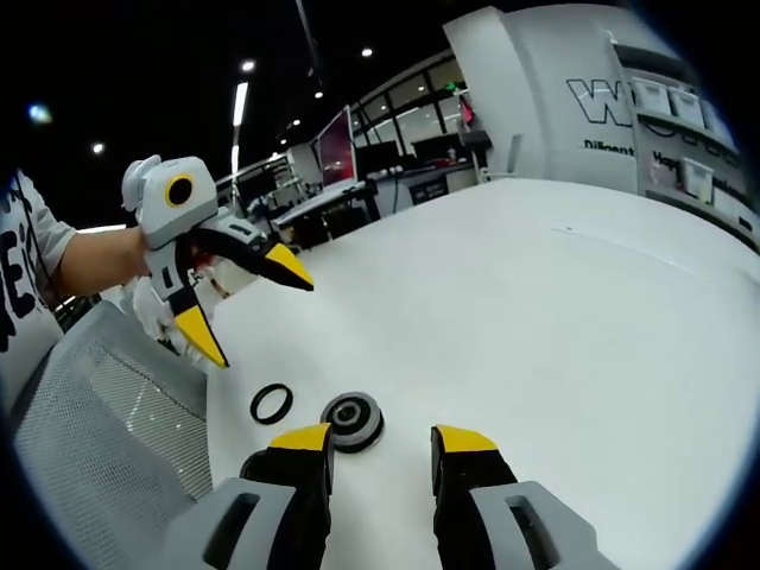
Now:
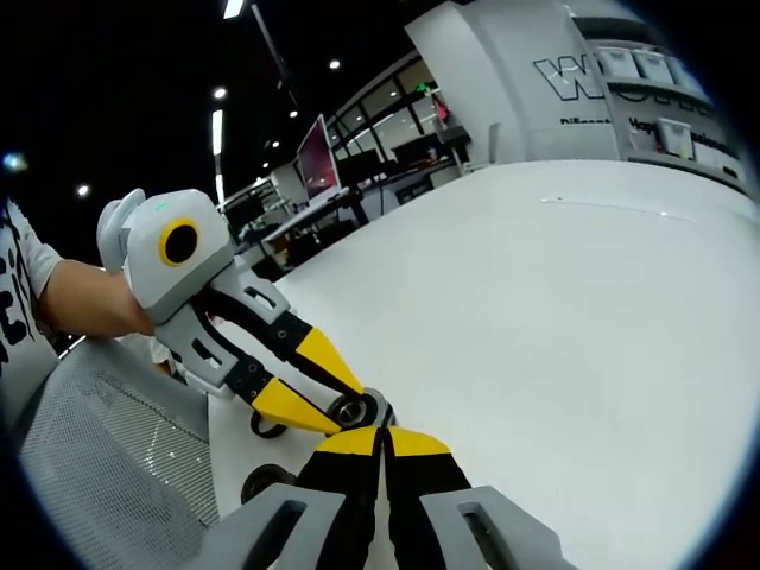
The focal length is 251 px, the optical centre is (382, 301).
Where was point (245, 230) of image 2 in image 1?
[254, 204]
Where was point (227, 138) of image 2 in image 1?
[249, 111]
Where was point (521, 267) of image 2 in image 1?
[522, 294]
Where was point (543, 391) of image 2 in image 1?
[521, 417]
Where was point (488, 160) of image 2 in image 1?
[506, 170]
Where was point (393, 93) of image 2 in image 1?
[421, 87]
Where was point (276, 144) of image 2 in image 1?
[296, 122]
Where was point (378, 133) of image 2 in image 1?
[400, 125]
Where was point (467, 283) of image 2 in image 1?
[469, 301]
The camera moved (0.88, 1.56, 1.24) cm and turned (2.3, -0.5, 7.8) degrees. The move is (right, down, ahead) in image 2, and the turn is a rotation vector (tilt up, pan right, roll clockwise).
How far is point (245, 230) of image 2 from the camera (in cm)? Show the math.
Match in image 1: (254, 204)
Lens distortion: too large to triangulate
Depth by eye ≈ 306.4 cm
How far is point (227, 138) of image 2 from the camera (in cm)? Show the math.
Match in image 1: (249, 111)
Lens distortion: too large to triangulate
Depth by eye ≈ 247.5 cm
